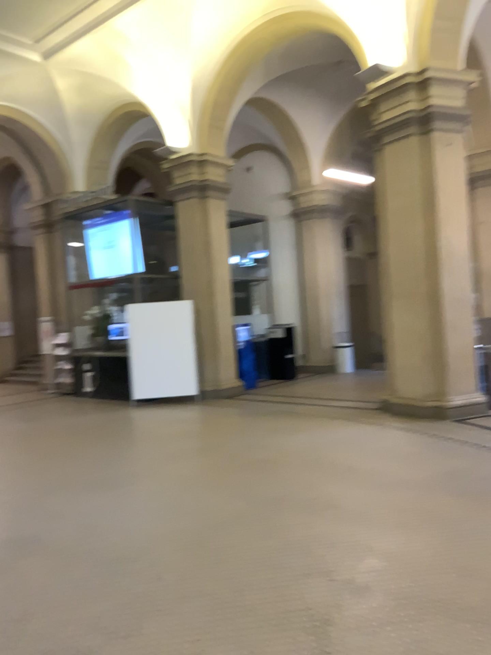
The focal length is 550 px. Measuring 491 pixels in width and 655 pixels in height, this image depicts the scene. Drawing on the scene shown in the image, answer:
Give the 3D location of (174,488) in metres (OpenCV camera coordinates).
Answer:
(-0.63, 1.50, 4.88)

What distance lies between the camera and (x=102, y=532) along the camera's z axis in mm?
4098

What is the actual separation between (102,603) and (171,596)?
388 mm

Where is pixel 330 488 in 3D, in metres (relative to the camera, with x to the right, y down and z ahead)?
(0.73, 1.43, 4.66)

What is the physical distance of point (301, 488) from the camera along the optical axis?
15.3ft

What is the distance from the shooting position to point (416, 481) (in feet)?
15.7

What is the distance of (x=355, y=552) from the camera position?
3518 millimetres

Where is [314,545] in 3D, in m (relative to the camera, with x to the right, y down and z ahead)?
(0.47, 1.50, 3.65)

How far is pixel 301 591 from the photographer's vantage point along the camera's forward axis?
3080mm

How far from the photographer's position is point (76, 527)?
13.9 ft

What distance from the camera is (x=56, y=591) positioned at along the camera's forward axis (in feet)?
10.7

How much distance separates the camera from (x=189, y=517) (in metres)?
4.25

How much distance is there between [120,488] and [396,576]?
2.69m

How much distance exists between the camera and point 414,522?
3.95 meters
